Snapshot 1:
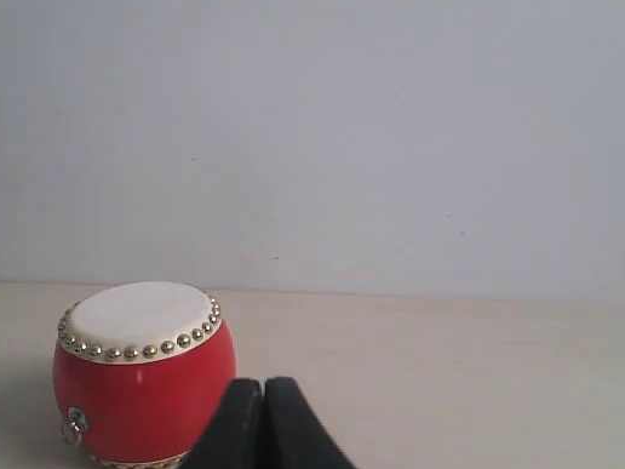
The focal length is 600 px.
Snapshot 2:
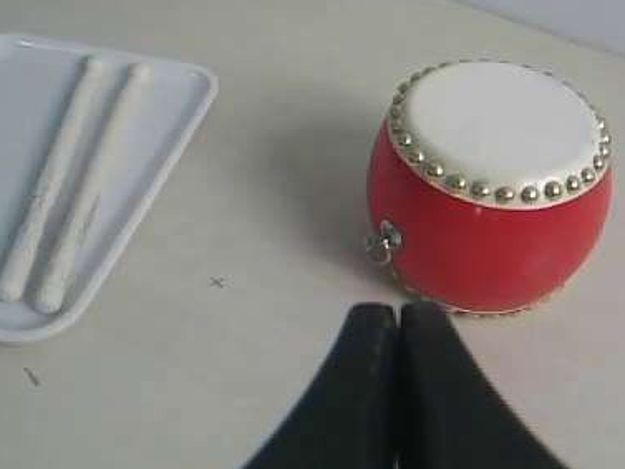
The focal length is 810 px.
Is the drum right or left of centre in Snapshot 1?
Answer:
left
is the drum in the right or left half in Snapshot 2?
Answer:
right
